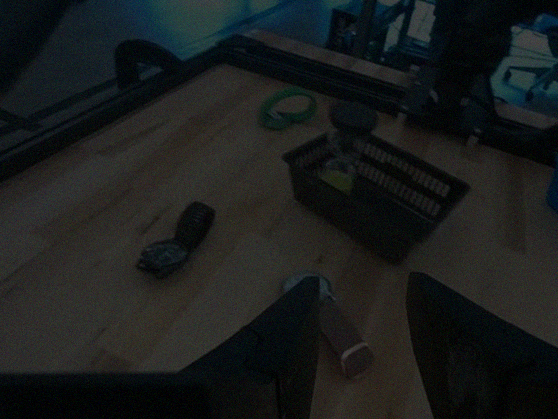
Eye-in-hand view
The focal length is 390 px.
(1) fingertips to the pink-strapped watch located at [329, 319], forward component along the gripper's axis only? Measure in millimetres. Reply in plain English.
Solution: About 152 mm, forward only.
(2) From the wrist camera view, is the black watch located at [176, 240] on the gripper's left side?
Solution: Yes
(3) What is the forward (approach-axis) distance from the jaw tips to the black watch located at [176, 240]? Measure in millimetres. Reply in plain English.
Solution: Approx. 204 mm.
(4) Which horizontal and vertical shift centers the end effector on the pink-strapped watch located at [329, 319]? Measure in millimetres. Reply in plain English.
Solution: Move 12 mm to the left and 111 mm down to align with the pink-strapped watch located at [329, 319].
